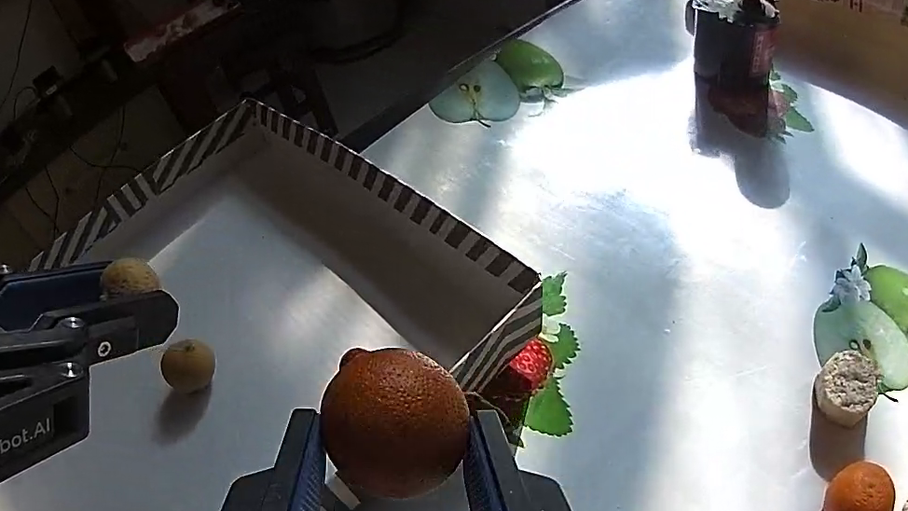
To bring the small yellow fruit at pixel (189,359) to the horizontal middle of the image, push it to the right.
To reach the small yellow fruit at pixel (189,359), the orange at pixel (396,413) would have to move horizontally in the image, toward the left.
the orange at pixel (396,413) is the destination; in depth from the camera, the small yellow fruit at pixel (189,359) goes closer
